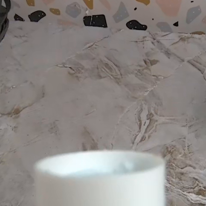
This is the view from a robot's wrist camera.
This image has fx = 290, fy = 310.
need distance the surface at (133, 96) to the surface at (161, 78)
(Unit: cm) 7.0
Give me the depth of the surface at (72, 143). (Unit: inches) 16.5
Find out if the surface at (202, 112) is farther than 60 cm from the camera no
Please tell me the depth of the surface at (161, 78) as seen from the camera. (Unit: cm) 52.2
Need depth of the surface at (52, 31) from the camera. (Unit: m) 0.654
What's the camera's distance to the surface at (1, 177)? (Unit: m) 0.382
